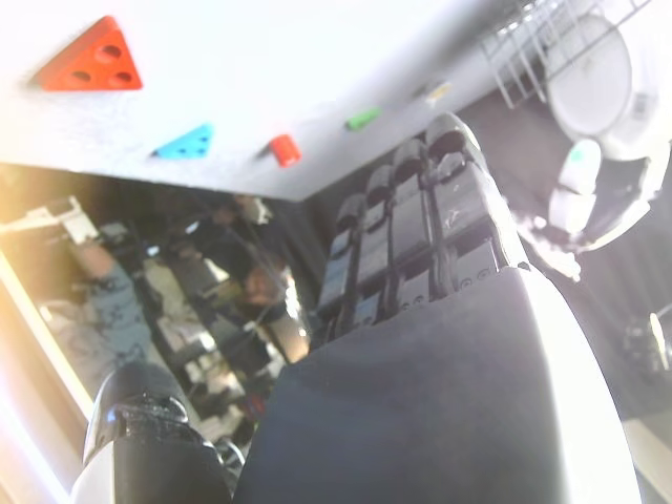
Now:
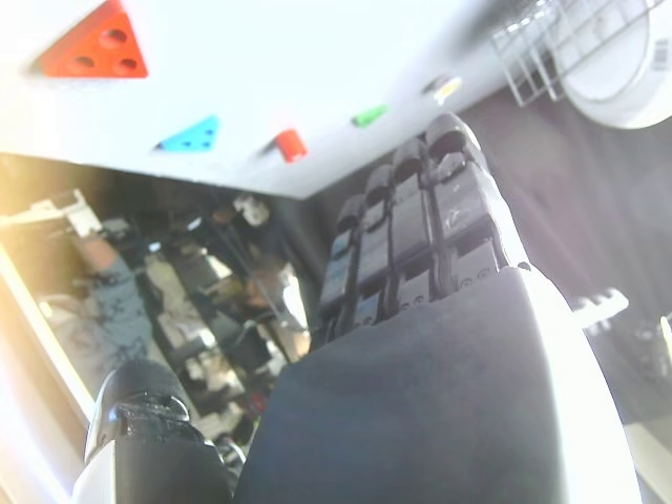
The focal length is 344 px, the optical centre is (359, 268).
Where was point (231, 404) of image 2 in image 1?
[231, 407]
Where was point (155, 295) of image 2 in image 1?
[154, 299]
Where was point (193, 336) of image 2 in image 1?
[193, 339]
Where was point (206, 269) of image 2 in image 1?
[204, 272]
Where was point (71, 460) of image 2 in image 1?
[72, 461]
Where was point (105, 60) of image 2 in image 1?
[101, 74]
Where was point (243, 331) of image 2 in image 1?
[242, 333]
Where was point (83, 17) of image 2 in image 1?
[79, 34]
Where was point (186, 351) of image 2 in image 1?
[186, 354]
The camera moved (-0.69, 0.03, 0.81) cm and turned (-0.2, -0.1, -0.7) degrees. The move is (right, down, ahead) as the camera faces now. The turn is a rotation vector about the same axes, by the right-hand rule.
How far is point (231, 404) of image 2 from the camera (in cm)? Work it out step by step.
Match in image 1: (231, 407)
Lens distortion: small
Corrected for the turn = (231, 407) rotated by (0.2, 0.1, 0.7) degrees = (230, 404)
Shift in x = 230 - 231 = -1 px, too small to triangulate
Depth by eye: about 248.1 cm
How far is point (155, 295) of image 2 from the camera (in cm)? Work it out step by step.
Match in image 1: (154, 299)
Lens distortion: small
Corrected for the turn = (154, 299) rotated by (0.2, 0.1, 0.7) degrees = (155, 295)
Shift in x = 155 - 155 = 0 px, too small to triangulate
Depth by eye: about 225.7 cm
